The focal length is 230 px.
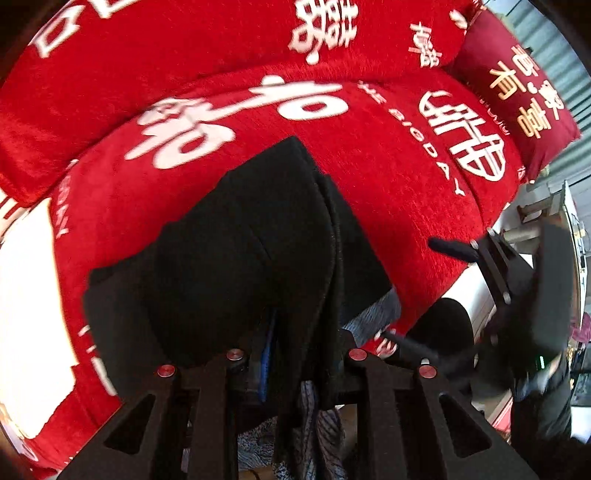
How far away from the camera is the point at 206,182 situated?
249 mm

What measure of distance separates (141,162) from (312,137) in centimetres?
24.9

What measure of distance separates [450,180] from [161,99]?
0.536 m

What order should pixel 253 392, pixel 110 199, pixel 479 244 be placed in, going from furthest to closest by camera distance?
pixel 110 199
pixel 479 244
pixel 253 392

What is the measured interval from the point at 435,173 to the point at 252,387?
1.316 feet

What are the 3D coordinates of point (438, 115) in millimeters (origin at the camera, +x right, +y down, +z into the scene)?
(344, -331, 398)

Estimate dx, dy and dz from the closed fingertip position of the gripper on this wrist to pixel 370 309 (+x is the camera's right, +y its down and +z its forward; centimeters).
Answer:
(7.3, 2.3, 8.2)

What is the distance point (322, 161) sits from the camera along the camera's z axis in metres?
0.277

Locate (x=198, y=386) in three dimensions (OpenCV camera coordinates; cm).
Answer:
(-3.3, 4.5, 6.1)

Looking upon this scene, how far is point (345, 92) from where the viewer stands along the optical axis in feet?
1.115

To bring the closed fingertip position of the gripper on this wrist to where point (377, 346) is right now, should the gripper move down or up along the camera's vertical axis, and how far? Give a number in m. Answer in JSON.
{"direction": "down", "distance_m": 0.088}

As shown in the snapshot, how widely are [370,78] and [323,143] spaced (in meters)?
0.276

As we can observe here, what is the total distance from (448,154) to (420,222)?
22.8 cm

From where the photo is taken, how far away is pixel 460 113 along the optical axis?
0.400 m

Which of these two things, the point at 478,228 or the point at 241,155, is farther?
the point at 478,228

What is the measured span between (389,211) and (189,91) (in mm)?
377

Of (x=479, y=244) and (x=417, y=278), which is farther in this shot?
(x=417, y=278)

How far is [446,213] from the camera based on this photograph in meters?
0.306

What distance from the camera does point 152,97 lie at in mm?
258

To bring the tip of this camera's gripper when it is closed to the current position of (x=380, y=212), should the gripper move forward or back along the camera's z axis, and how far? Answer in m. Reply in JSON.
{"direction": "forward", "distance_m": 0.142}

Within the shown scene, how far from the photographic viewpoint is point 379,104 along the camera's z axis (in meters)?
0.350

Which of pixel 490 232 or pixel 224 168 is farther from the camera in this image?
pixel 224 168

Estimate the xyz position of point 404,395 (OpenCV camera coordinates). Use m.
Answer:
(0.037, 0.050, 0.060)

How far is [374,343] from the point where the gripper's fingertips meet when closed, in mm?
180

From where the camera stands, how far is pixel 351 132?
0.304m

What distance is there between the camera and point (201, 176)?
0.250 metres

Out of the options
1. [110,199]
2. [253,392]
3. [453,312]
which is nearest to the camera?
[253,392]
